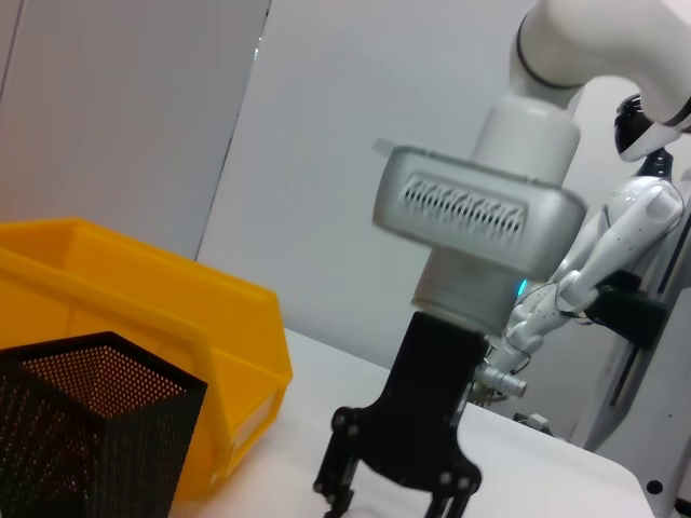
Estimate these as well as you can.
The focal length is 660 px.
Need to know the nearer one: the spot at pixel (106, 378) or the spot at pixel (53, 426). the spot at pixel (53, 426)
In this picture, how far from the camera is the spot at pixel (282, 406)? 612 mm
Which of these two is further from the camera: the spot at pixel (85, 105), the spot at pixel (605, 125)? the spot at pixel (605, 125)
